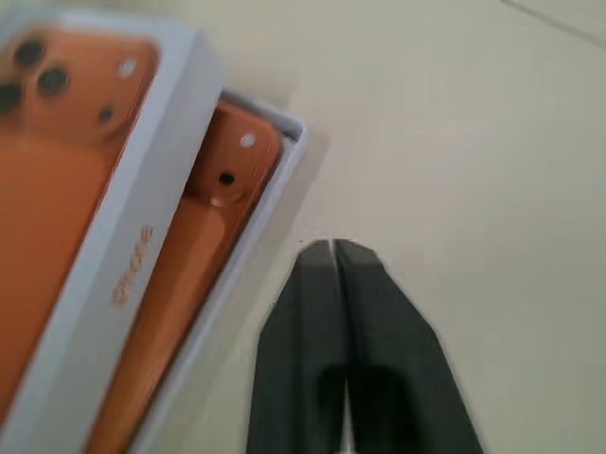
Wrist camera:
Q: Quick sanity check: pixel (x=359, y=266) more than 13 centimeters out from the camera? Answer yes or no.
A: No
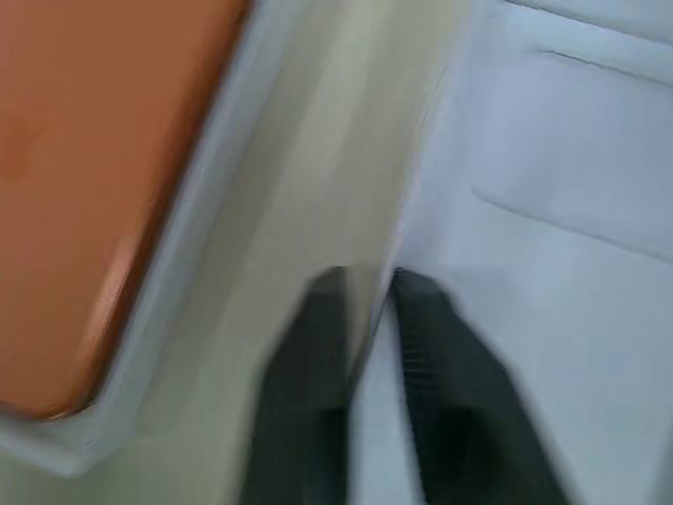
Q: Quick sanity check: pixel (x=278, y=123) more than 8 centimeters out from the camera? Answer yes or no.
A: Yes
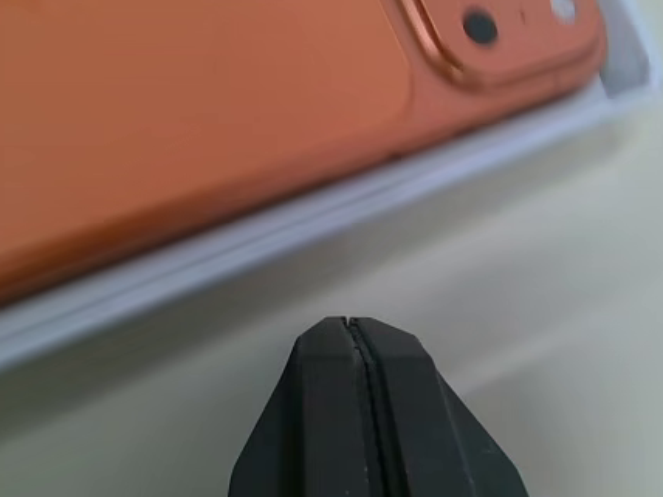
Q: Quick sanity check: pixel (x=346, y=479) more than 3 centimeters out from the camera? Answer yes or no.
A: Yes
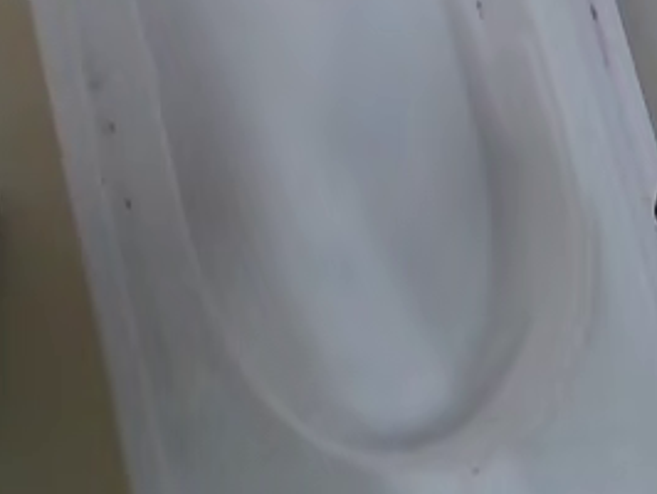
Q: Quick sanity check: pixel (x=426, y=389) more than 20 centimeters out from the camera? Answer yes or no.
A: No
